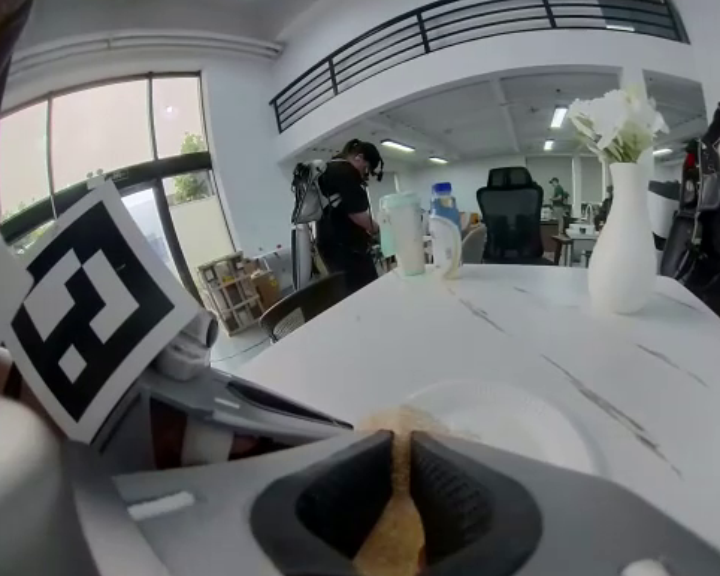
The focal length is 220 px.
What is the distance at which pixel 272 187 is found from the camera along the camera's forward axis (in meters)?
3.99

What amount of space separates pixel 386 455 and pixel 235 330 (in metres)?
3.08

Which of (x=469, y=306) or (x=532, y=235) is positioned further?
(x=532, y=235)

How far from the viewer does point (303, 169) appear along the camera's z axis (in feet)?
4.39

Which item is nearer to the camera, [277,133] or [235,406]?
[235,406]

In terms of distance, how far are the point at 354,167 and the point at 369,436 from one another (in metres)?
1.47

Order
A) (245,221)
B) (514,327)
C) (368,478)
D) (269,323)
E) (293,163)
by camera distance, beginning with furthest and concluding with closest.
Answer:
(293,163), (245,221), (269,323), (514,327), (368,478)

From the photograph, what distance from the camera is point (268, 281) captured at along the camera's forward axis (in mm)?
3316

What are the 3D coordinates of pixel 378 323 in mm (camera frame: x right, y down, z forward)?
(28, 53, 338)

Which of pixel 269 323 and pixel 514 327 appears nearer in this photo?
pixel 514 327

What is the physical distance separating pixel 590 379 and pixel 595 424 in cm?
5.3

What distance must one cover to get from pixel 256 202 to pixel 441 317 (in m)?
4.27

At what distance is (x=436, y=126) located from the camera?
3760 millimetres

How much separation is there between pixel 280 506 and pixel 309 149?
536.0 cm

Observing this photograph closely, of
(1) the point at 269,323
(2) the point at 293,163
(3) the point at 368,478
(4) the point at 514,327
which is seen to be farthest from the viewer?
(2) the point at 293,163

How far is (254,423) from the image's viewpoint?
0.291 ft

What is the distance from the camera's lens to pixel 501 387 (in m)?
0.15

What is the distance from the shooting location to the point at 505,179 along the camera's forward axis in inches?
57.91

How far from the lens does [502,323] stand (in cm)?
25.3

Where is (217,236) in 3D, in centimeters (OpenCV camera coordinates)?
(-241.3, -90.2, 362.5)

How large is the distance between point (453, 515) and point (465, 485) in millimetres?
17

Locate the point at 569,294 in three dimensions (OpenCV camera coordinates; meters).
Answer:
(0.338, 0.000, 0.270)

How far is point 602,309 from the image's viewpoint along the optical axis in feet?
0.68
